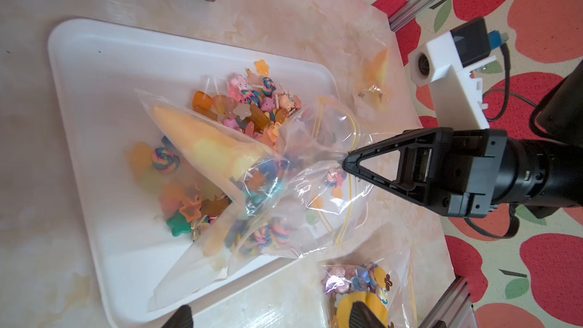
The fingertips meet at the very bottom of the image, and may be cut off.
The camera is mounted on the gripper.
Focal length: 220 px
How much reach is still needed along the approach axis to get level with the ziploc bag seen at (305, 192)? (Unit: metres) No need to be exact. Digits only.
0.11
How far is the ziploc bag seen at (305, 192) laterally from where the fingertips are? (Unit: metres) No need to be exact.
0.03 right
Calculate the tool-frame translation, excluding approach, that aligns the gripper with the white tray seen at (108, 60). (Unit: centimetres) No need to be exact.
15 left; 10 up
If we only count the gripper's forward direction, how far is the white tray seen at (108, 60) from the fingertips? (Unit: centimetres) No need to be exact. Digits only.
18
